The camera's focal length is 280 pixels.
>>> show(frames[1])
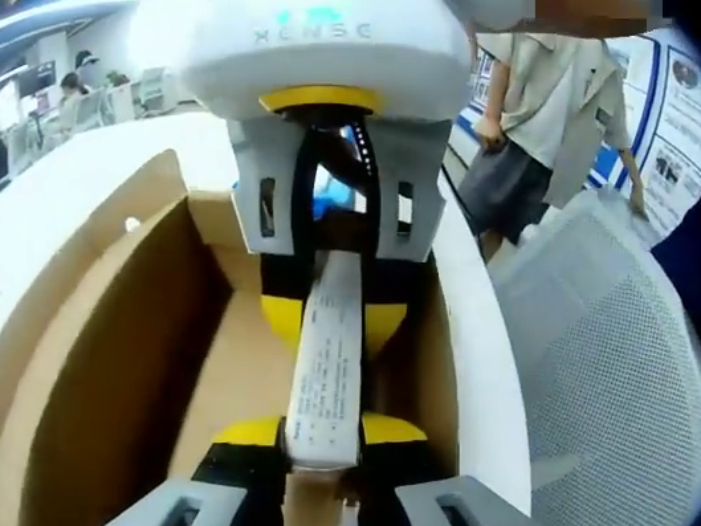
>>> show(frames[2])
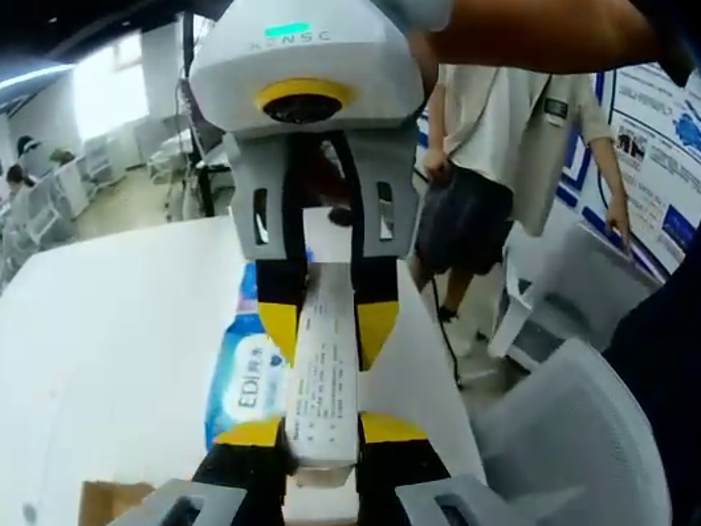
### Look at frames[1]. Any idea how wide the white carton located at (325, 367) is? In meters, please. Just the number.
0.027

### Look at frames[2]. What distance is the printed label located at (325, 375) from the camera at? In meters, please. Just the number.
0.118

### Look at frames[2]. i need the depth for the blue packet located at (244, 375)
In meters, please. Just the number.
0.282

